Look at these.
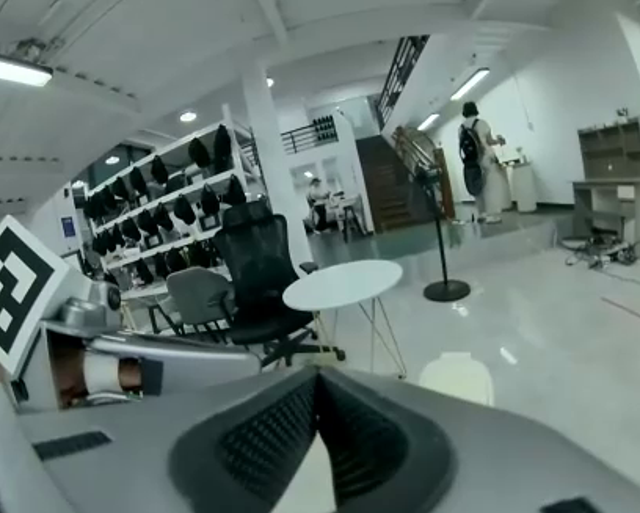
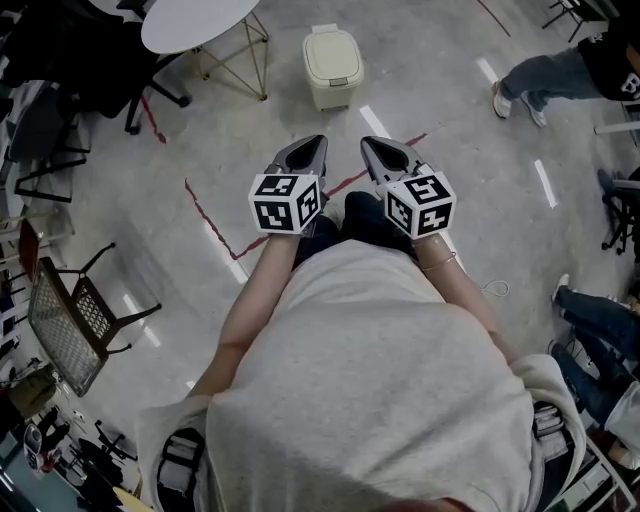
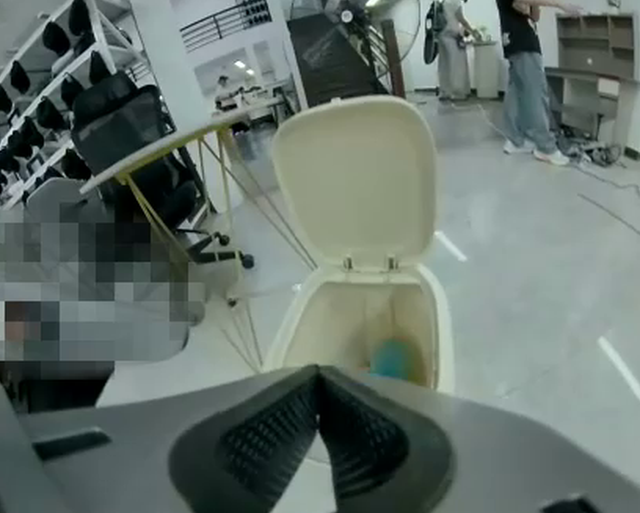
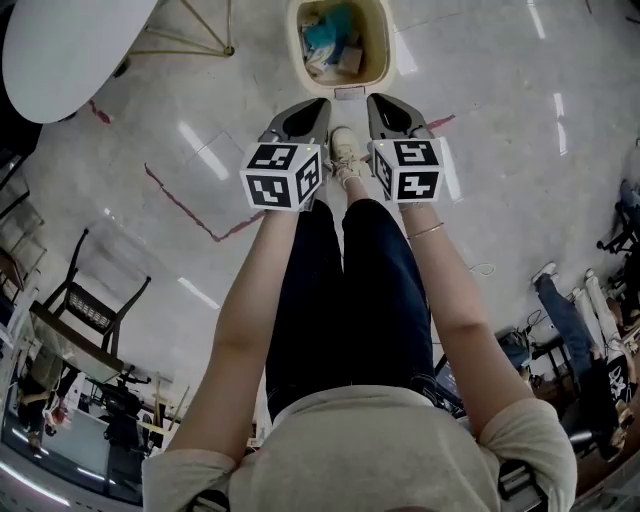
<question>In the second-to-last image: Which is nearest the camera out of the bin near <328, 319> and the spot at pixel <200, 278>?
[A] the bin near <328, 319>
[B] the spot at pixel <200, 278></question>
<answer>[A] the bin near <328, 319></answer>
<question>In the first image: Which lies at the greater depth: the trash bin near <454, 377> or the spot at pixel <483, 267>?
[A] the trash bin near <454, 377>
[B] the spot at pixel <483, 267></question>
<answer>[B] the spot at pixel <483, 267></answer>
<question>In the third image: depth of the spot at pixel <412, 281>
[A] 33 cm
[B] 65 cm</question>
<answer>[A] 33 cm</answer>
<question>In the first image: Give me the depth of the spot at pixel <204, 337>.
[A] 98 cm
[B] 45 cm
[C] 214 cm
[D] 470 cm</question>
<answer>[C] 214 cm</answer>
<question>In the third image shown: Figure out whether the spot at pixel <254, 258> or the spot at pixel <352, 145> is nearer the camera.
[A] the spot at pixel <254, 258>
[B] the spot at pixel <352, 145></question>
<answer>[B] the spot at pixel <352, 145></answer>
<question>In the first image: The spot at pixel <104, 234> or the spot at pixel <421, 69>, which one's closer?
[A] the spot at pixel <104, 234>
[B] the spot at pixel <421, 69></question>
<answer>[A] the spot at pixel <104, 234></answer>
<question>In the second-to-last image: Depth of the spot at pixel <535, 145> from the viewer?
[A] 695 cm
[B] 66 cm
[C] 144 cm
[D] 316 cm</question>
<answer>[C] 144 cm</answer>
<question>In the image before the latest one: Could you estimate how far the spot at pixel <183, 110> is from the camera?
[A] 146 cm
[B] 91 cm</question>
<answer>[A] 146 cm</answer>
